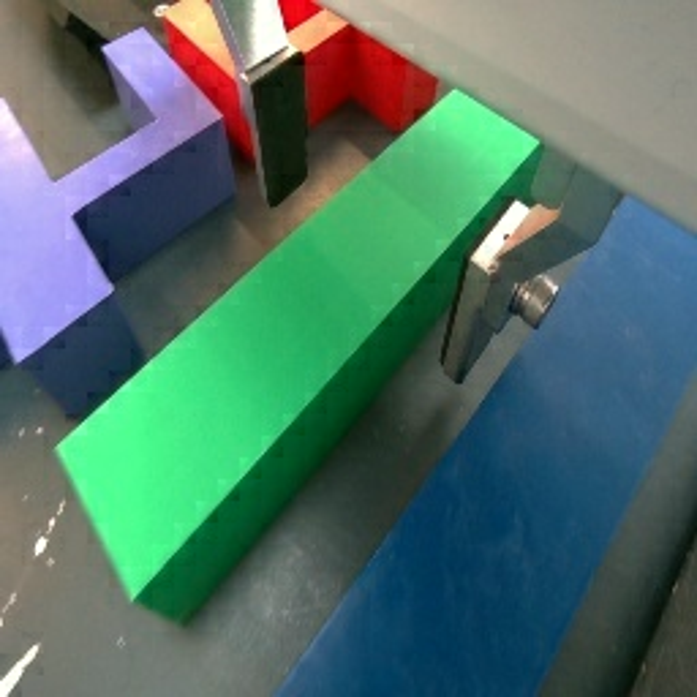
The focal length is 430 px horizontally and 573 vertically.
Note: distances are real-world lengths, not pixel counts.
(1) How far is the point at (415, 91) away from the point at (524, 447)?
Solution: I get 0.149 m.
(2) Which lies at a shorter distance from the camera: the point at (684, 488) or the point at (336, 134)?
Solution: The point at (684, 488) sits closer.
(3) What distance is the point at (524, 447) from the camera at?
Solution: The depth is 0.105 m.
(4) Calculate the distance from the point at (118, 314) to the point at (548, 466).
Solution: It comes to 0.132 m.
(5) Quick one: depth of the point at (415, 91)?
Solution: Looks like 0.203 m.
